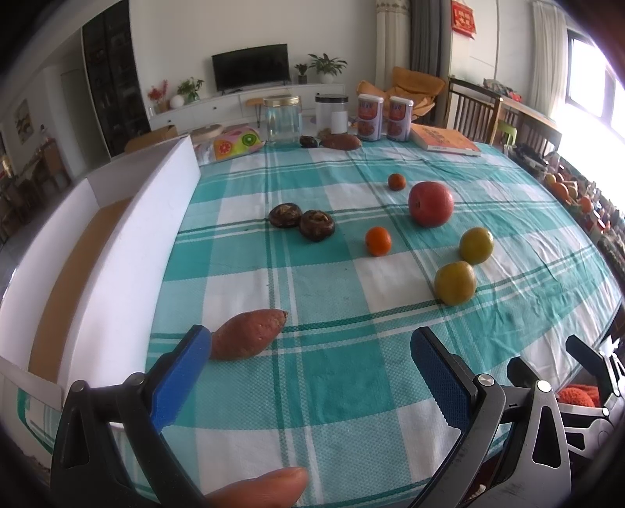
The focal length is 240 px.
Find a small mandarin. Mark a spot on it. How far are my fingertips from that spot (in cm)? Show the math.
Where the fingertips would meet: pixel (308, 321), depth ≈ 13.1 cm
Small mandarin: pixel (378, 241), depth ≈ 27.5 cm
Ahead = object depth - fingertip depth = 27.5 - 13.1 = 14.4 cm
Right of the fingertips ≈ 8.1 cm
Down from the fingertips ≈ -5.5 cm
Distance = √(ahead² + right² + down²) = √(14.4² + 8.1² + (-5.5)²) = 17.4 cm
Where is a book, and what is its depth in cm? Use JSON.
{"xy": [445, 140], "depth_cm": 54.0}
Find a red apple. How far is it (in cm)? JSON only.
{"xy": [431, 203], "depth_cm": 28.8}
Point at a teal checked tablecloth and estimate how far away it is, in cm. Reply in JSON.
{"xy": [313, 371], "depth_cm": 19.9}
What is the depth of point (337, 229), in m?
0.324
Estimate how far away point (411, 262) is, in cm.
28.0
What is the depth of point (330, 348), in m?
0.215
